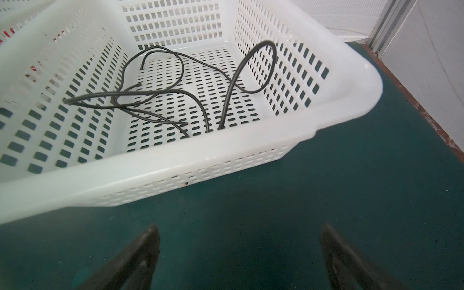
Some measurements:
Operator: Can you confirm the jaws are lined up with the white basket at pixel [324, 88] to within 4 cm? Return a boolean.
Robot: False
Operator: The white basket at pixel [324, 88]: still ahead of the fingertips after they advance 3 cm in the direction they face? Return a boolean.
Robot: True
